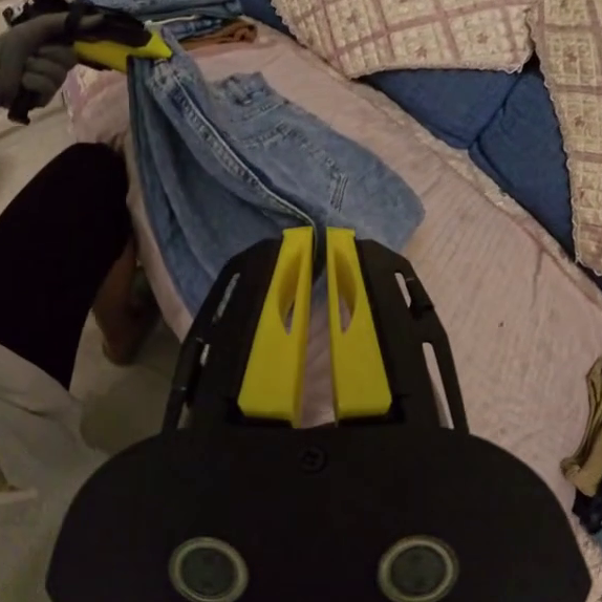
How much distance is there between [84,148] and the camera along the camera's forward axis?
0.36 metres

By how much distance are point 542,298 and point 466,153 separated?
44.4cm

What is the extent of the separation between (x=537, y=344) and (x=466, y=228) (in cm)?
26.5

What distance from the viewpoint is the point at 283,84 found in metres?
0.56

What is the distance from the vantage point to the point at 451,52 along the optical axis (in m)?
0.47

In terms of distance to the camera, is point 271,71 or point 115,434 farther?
point 115,434

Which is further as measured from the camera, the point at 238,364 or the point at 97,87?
the point at 97,87

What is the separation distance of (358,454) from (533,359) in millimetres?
545

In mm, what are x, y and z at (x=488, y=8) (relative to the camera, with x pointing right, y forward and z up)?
(449, 369, 678)

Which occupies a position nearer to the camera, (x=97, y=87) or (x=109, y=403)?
(x=97, y=87)

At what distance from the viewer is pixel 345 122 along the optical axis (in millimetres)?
554

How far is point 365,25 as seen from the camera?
530 millimetres

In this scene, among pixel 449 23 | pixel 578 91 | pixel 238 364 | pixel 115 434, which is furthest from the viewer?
pixel 115 434

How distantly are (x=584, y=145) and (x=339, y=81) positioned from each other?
0.66 meters

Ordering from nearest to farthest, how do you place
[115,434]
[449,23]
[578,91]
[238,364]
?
1. [238,364]
2. [578,91]
3. [449,23]
4. [115,434]

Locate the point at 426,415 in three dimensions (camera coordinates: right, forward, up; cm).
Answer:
(2.7, 6.2, -2.7)

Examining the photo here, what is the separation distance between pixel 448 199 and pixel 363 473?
0.60m

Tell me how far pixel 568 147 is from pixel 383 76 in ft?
1.69

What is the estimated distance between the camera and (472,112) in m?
0.55

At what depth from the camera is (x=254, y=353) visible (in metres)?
0.08

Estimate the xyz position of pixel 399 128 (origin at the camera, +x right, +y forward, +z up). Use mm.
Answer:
(236, 597, 409)

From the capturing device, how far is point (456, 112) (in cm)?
56.7

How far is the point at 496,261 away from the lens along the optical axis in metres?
0.49
